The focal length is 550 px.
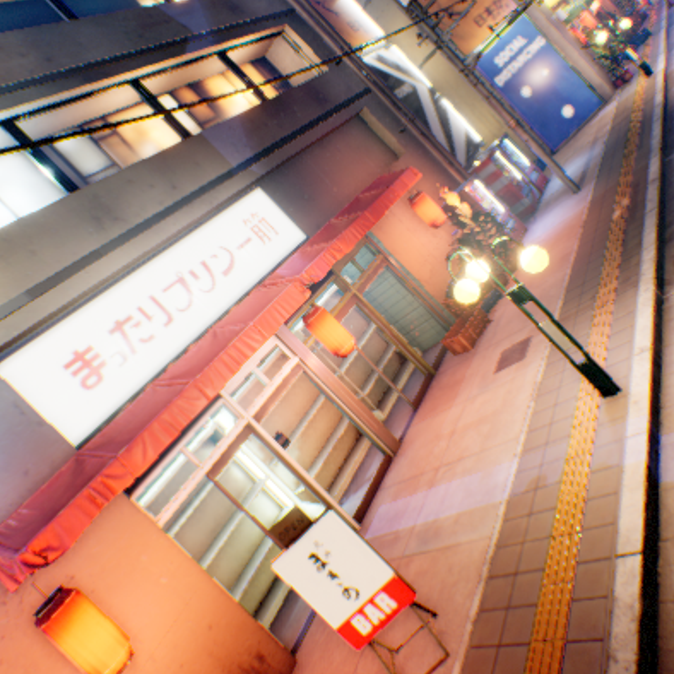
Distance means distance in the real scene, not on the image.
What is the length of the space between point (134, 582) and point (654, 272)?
25.7 ft

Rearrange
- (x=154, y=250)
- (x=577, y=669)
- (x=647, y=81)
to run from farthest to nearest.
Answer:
1. (x=647, y=81)
2. (x=154, y=250)
3. (x=577, y=669)

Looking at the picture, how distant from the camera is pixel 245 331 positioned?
7740 millimetres

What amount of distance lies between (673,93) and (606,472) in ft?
45.3

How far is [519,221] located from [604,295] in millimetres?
6678

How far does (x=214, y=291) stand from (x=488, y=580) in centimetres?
592

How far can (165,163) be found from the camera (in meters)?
9.44

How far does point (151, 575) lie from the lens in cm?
671

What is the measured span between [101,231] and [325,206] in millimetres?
5223

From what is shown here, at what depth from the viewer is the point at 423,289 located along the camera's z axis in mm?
12320

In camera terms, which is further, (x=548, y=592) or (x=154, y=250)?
(x=154, y=250)

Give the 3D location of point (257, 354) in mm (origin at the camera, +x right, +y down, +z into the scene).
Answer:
(-1321, 254, 9107)

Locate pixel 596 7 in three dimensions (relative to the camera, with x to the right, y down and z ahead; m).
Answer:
(13.80, -17.61, 27.76)

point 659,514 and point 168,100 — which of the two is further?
point 168,100

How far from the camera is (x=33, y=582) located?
5572mm

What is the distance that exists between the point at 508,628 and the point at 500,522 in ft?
4.31

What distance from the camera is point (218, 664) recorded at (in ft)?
22.2

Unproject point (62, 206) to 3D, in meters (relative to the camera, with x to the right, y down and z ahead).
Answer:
(-4.10, -1.98, 7.96)

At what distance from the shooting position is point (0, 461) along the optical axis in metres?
6.27

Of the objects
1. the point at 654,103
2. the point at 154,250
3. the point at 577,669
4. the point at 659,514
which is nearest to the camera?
the point at 577,669

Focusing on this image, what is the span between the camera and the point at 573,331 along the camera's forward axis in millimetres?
8222

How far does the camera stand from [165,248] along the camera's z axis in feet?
29.5

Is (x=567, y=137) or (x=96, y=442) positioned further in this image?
(x=567, y=137)
